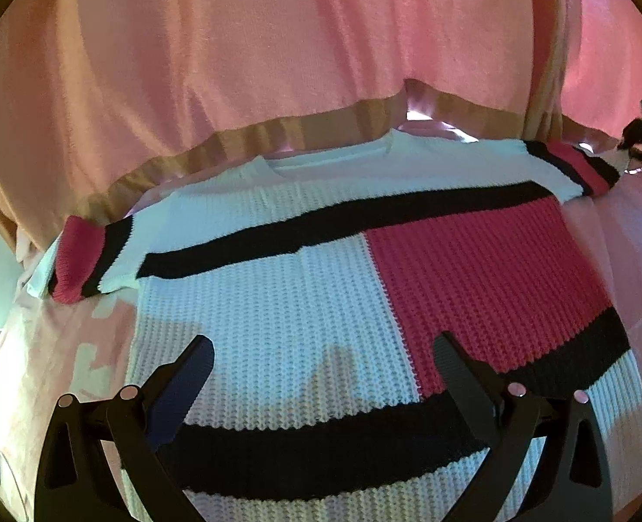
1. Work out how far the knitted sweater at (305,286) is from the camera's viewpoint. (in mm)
About 204mm from the camera.
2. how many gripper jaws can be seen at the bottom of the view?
two
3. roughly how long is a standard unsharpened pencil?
about 19 cm
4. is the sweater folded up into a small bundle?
no, it's spread out
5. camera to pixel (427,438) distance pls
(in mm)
Its depth is about 117mm.
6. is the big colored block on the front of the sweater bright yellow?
no, that block is a pinkish red.
